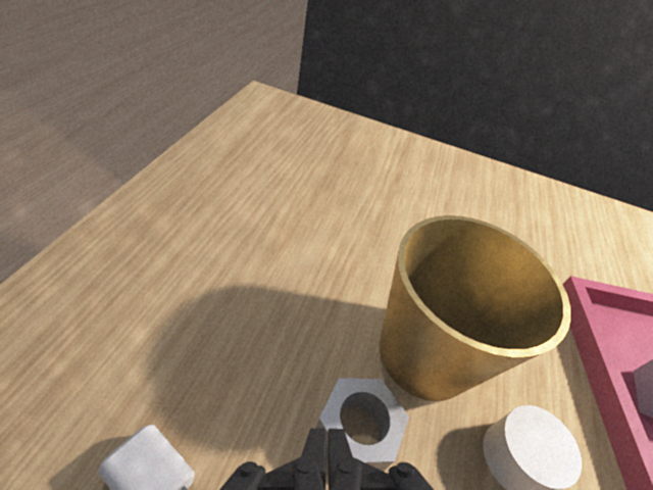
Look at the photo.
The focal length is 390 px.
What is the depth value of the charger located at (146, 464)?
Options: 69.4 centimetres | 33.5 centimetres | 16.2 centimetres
16.2 centimetres
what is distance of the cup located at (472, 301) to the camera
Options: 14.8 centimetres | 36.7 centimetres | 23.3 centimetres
23.3 centimetres
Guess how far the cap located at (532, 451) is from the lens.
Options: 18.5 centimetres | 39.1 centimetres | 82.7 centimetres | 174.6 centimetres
18.5 centimetres
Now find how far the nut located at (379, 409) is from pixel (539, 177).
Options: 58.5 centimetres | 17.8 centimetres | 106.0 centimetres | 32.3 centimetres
32.3 centimetres
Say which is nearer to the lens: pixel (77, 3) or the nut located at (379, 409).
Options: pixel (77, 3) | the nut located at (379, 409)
the nut located at (379, 409)
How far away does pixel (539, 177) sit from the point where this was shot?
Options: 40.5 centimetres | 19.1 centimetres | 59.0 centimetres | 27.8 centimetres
40.5 centimetres
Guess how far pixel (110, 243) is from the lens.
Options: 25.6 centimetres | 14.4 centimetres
25.6 centimetres
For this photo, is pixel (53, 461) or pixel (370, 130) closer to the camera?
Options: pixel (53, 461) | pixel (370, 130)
pixel (53, 461)
